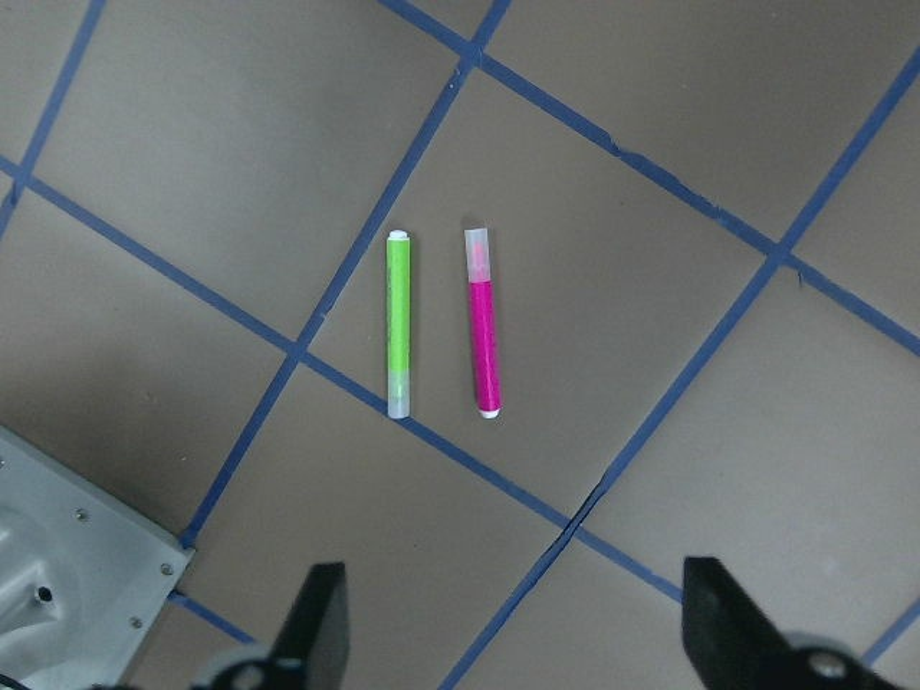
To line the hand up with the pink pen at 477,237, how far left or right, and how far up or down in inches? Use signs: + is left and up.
+0.1, +3.8
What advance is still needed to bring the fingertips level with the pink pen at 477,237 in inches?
11.9
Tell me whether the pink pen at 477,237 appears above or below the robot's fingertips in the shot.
above
